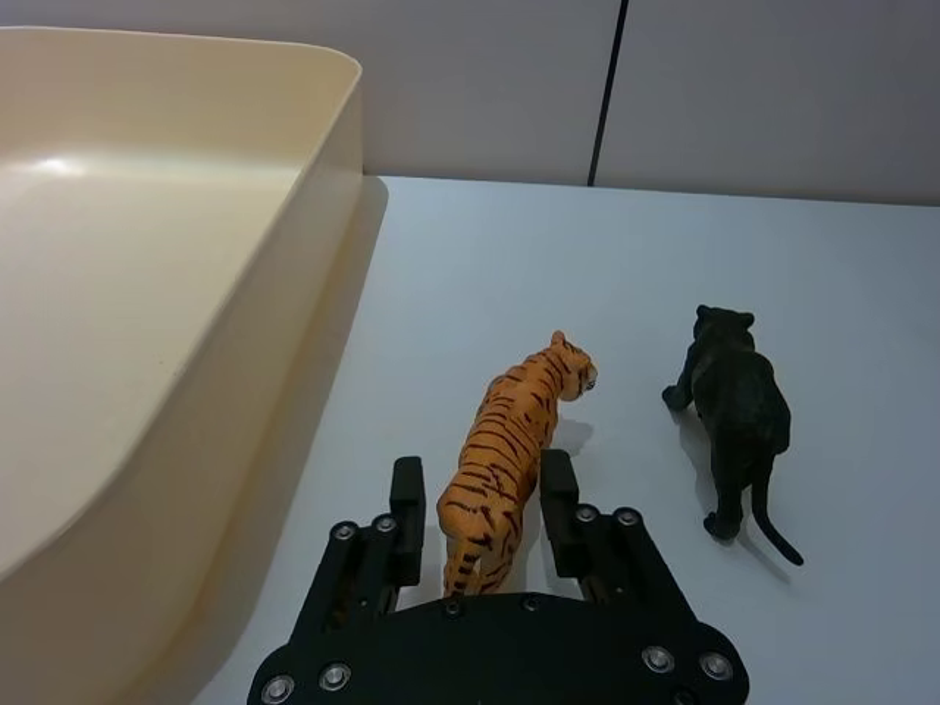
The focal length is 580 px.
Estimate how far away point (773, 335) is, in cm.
29.8
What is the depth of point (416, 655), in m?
0.103
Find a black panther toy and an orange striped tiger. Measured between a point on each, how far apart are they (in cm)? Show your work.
Black panther toy: pixel (736, 406), depth ≈ 18.5 cm
Orange striped tiger: pixel (507, 439), depth ≈ 16.9 cm
Offset across the image ≈ 7.5 cm
Depth offset = 18.5 - 16.9 = 1.6 cm
Total distance = √(offset across the image² + depth offset²) = √(7.5² + 1.6²) = 7.7 cm
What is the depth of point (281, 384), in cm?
24.3
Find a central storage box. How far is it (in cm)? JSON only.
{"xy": [222, 265], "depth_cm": 31.8}
